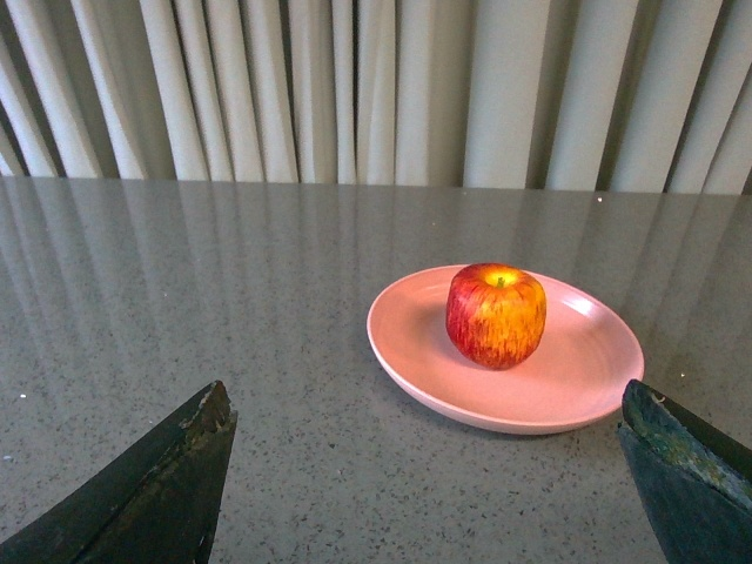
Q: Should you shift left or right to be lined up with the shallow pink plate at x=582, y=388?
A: For the shallow pink plate at x=582, y=388, it's right.
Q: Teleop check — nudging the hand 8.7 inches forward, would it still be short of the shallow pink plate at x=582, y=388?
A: no
